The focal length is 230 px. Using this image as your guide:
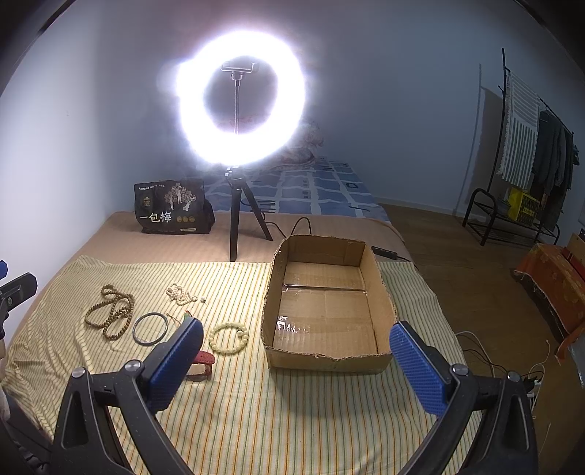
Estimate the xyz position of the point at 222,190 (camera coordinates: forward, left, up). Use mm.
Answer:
(883, 297, 265)

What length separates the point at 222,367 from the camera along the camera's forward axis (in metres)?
0.272

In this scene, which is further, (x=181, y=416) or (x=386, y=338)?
(x=386, y=338)

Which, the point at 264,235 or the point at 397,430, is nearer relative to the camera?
the point at 397,430

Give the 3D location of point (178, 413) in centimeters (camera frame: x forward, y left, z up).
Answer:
(20.4, 14.6, -20.2)

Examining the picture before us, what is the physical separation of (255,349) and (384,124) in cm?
174.8

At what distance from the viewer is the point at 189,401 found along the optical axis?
0.223 m

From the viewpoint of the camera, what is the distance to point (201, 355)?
0.239 metres

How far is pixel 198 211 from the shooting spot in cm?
53.3

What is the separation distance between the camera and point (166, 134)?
2.878ft

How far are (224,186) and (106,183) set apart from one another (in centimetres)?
51.7

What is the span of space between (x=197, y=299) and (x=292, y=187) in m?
0.712

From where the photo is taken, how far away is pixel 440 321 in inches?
13.67

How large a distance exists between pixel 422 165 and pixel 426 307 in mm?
1660

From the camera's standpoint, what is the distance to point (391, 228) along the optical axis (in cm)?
65.3

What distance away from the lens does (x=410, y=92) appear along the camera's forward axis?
1223 millimetres

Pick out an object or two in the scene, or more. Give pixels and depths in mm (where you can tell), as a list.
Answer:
- black snack bag (172,208): 535 mm
- pale bead string (181,294)
- clothes rack (503,111)
- red strap (202,359)
- dark metal bangle (150,328)
- long brown bead necklace (110,314)

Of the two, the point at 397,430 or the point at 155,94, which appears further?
the point at 155,94
